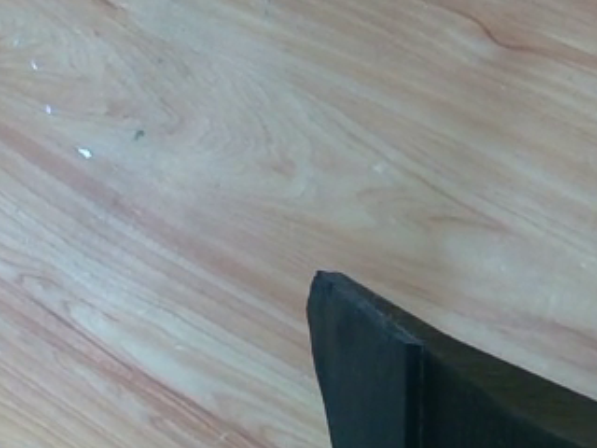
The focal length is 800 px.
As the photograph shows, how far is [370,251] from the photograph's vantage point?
0.322 metres

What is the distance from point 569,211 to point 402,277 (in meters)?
0.062

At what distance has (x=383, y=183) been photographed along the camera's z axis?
322 mm

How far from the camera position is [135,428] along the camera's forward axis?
335 mm

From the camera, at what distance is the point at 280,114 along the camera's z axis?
32.6 centimetres

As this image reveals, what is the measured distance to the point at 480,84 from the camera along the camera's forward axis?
31.7 cm

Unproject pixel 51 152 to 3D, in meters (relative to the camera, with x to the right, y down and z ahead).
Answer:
(-0.108, -0.031, 0.338)

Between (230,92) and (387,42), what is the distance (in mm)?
63

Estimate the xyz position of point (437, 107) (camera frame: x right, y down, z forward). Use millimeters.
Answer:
(50, -44, 319)

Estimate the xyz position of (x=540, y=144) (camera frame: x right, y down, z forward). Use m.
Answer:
(0.084, -0.029, 0.315)

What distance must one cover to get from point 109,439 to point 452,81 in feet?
0.655

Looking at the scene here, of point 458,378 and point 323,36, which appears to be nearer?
point 458,378

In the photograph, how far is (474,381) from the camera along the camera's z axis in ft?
0.323

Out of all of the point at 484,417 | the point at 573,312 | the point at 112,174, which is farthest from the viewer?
the point at 112,174

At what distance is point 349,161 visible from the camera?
32.3cm

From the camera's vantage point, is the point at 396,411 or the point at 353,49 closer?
the point at 396,411

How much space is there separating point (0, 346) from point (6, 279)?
30mm

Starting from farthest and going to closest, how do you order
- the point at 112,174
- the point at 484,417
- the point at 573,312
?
the point at 112,174 → the point at 573,312 → the point at 484,417

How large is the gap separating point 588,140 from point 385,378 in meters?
0.223

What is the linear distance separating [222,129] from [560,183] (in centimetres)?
12.5

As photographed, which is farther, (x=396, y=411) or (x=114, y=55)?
(x=114, y=55)

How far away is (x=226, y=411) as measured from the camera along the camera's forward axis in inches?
13.00

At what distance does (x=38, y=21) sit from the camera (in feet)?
1.109
